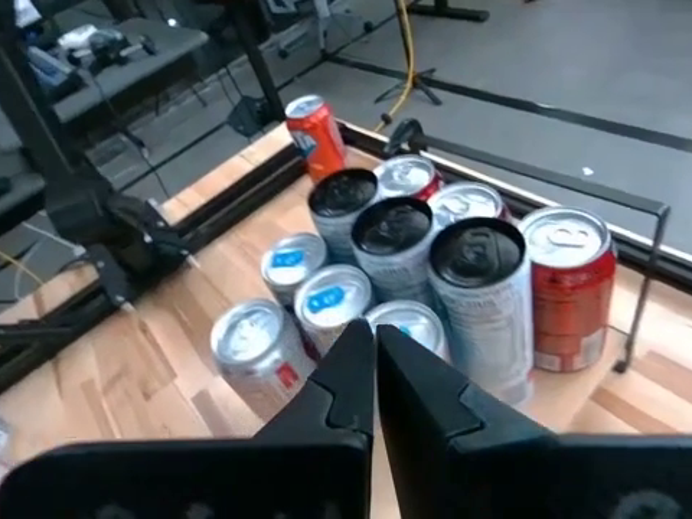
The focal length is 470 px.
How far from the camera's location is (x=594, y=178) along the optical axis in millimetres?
1739

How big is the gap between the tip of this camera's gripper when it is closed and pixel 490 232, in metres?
0.180

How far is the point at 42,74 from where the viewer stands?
1.005 metres

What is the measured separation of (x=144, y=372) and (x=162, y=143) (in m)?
2.964

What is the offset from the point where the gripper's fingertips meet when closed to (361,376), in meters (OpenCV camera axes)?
(-0.006, 0.000, -0.034)

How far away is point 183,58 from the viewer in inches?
37.91

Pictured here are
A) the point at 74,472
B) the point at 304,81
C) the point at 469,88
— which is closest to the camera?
the point at 74,472

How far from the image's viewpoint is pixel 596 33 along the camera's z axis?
2.439 m

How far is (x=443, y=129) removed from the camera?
88.34 inches

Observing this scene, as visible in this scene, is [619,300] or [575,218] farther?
[619,300]

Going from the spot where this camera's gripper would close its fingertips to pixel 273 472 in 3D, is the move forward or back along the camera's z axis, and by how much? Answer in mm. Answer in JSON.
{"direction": "back", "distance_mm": 74}

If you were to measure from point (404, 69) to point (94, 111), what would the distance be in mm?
2271

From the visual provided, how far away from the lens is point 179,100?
3.586 meters

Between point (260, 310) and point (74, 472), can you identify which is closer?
point (74, 472)

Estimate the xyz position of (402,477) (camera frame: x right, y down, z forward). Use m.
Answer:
(0.010, 0.037, 0.080)

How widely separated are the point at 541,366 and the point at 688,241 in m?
1.419

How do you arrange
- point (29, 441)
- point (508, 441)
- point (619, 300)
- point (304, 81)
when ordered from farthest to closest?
point (304, 81), point (29, 441), point (619, 300), point (508, 441)

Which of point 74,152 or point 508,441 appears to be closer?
point 508,441

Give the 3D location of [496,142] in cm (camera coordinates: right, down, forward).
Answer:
(65.9, -51.5, 206.0)

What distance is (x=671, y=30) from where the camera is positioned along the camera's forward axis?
88.81 inches

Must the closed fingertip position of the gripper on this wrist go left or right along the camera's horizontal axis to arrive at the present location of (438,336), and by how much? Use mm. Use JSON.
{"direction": "right", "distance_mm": 42}

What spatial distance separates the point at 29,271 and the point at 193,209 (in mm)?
2114

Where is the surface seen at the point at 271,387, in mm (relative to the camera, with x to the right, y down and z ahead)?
(-50, 86, 314)

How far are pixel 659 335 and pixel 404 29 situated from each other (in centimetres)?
242.8

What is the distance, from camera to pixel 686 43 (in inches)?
84.35

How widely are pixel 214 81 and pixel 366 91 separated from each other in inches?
60.04

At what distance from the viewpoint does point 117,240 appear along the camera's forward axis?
0.613 m
